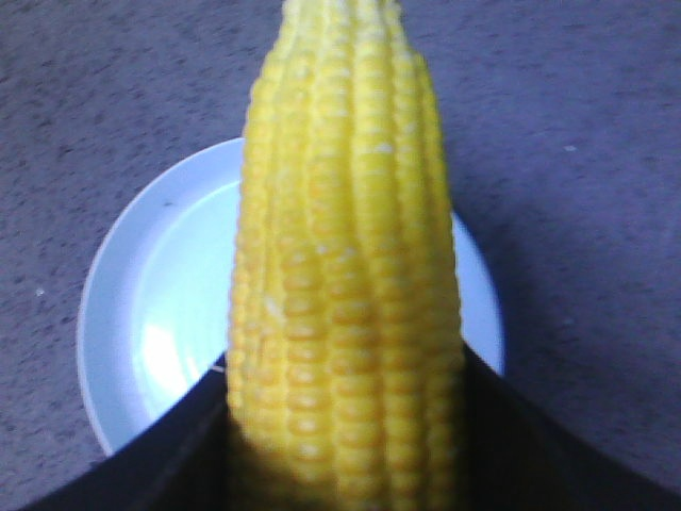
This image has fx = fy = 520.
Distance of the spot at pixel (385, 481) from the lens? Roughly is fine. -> 8 cm
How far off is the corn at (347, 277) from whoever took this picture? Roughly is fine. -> 8 cm
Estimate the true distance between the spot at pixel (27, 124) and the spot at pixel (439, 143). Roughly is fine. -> 27 cm
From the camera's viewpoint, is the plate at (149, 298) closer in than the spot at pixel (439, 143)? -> no
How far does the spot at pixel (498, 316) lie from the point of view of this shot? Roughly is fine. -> 22 cm
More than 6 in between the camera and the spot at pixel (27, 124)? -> yes
